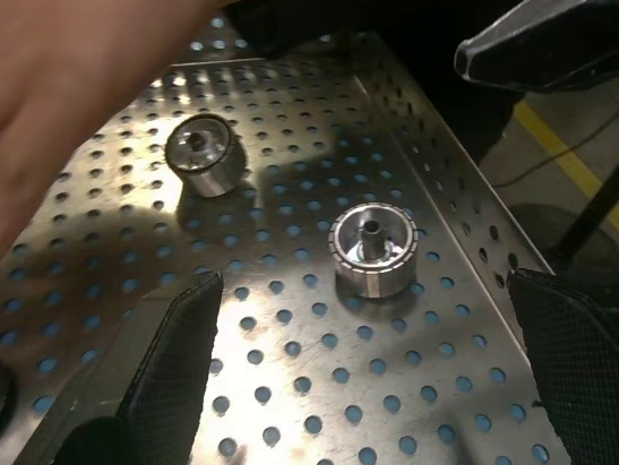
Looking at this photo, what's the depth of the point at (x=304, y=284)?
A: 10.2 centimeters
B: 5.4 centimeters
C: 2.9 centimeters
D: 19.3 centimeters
D

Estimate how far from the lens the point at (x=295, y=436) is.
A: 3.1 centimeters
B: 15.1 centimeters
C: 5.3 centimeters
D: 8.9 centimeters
B

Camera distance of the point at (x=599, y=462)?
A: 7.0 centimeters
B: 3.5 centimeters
A

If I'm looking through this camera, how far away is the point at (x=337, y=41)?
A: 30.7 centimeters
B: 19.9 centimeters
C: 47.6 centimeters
A

